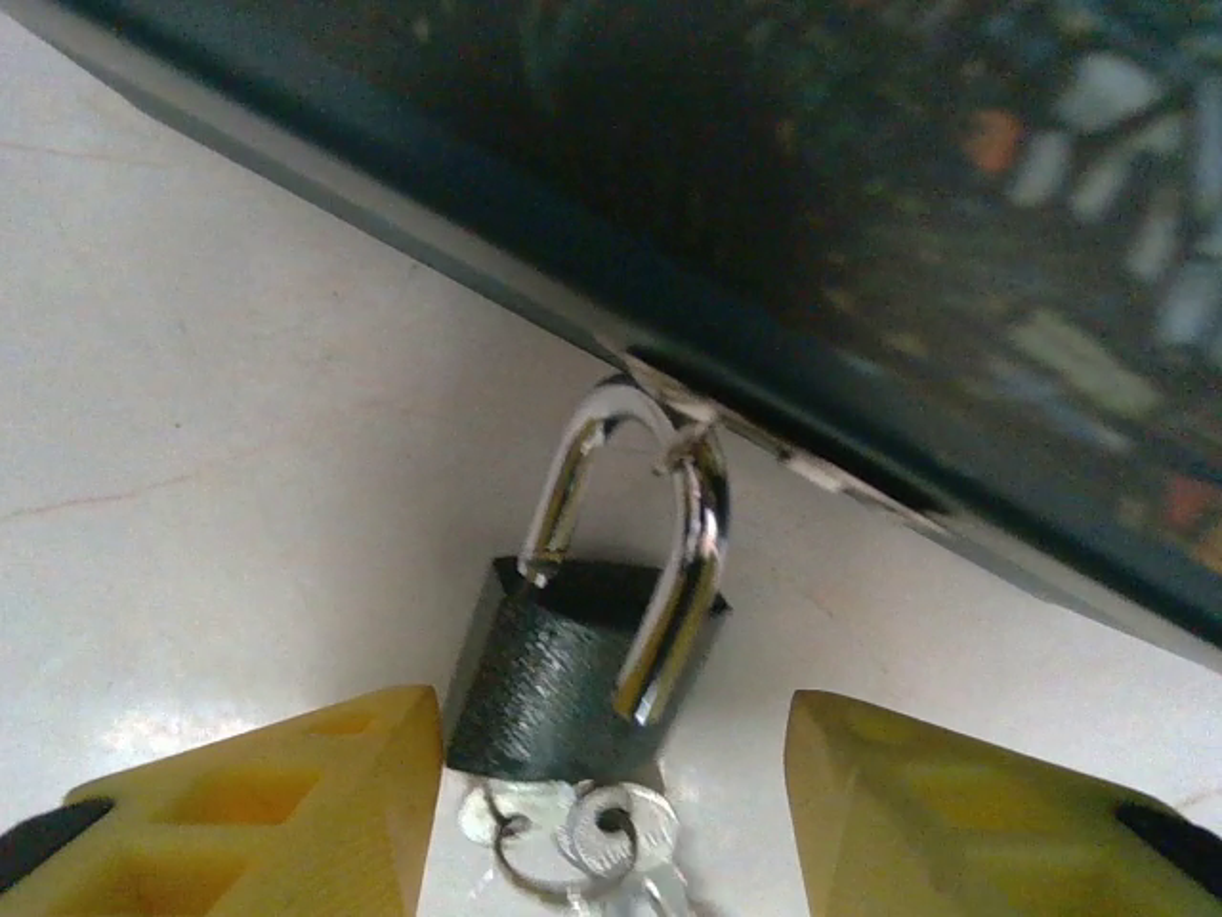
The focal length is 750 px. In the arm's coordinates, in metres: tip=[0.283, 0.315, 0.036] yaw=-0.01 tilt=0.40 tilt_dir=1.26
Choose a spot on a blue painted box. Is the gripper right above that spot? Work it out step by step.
Blue painted box: pixel (860, 230)
Spot straight below the gripper: (618, 726)
Offset right in the image ≈ 0.003 m
Offset up in the image ≈ 0.050 m
Image right, in the arm's axes = (cos(yaw), sin(yaw)) = (cos(-0.01), sin(-0.01)) = (1.000, -0.010)
Image up, in the arm's axes = (-sin(yaw), cos(yaw)) = (0.010, 1.000)
Move = offset right · image right + offset up · image up = 0.003 · (1.000, -0.010) + 0.050 · (0.010, 1.000) = (0.004, 0.050) m
Goal = tip + move = (0.283, 0.315) + (0.004, 0.050) = (0.287, 0.365) m
Distance to move = √(0.004² + 0.050²) = 0.050 m
Lined up (within 0.02 m)? 0.050 ≥ 0.02, so no
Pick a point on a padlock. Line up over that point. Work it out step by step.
Padlock: pixel (566, 669)
Spot straight below the gripper: (618, 726)
Offset right in the image ≈ -0.007 m
Offset up in the image ≈ 0.009 m
Image right, in the arm's axes = (cos(yaw), sin(yaw)) = (cos(-0.01), sin(-0.01)) = (1.000, -0.010)
Image up, in the arm's axes = (-sin(yaw), cos(yaw)) = (0.010, 1.000)
Move = offset right · image right + offset up · image up = -0.007 · (1.000, -0.010) + 0.009 · (0.010, 1.000) = (-0.007, 0.009) m
Goal = tip + move = (0.283, 0.315) + (-0.007, 0.009) = (0.276, 0.324) m
Distance to move = √((-0.007)² + 0.009²) = 0.011 m
Lined up already (within 0.02 m)? 0.011 < 0.02, so yes
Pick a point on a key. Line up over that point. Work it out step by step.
Key: pixel (621, 837)
Spot straight below the gripper: (618, 726)
Offset right in the image ≈ 0.001 m
Offset up in the image ≈ -0.020 m
Image right, in the arm's axes = (cos(yaw), sin(yaw)) = (cos(-0.01), sin(-0.01)) = (1.000, -0.010)
Image up, in the arm's axes = (-sin(yaw), cos(yaw)) = (0.010, 1.000)
Move = offset right · image right + offset up · image up = 0.001 · (1.000, -0.010) + (-0.020) · (0.010, 1.000) = (0.001, -0.020) m
Goal = tip + move = (0.283, 0.315) + (0.001, -0.020) = (0.284, 0.295) m
Distance to move = √(0.001² + (-0.020)²) = 0.02002 m
Lined up already (within 0.02 m)? 0.02002 ≥ 0.02, so no
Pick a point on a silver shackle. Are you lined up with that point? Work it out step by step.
Silver shackle: pixel (686, 516)
Spot straight below the gripper: (618, 726)
Offset right in the image ≈ 0.003 m
Offset up in the image ≈ 0.031 m
Image right, in the arm's axes = (cos(yaw), sin(yaw)) = (cos(-0.01), sin(-0.01)) = (1.000, -0.010)
Image up, in the arm's axes = (-sin(yaw), cos(yaw)) = (0.010, 1.000)
Move = offset right · image right + offset up · image up = 0.003 · (1.000, -0.010) + 0.031 · (0.010, 1.000) = (0.003, 0.031) m
Goal = tip + move = (0.283, 0.315) + (0.003, 0.031) = (0.286, 0.346) m
Distance to move = √(0.003² + 0.031²) = 0.031 m
Lined up (within 0.02 m)? 0.031 ≥ 0.02, so no
